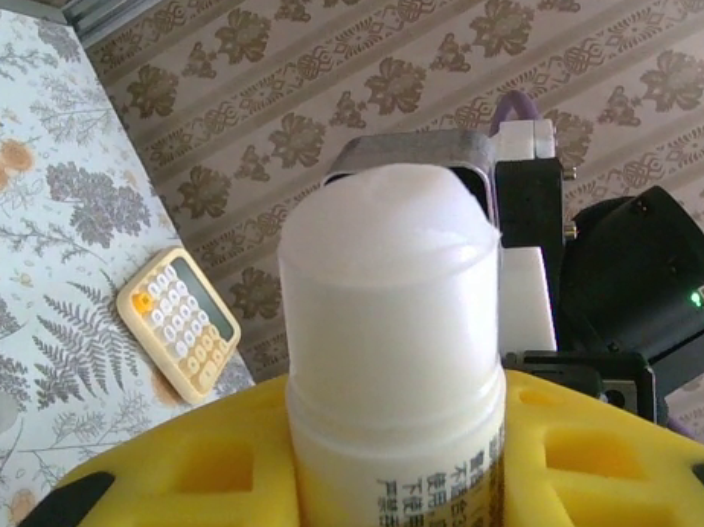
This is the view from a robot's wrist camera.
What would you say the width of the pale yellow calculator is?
The pale yellow calculator: about 13.0 cm.

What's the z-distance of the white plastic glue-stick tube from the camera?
It's about 5.4 cm away.

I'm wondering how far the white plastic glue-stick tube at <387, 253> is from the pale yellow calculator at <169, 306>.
55.5 cm or so.

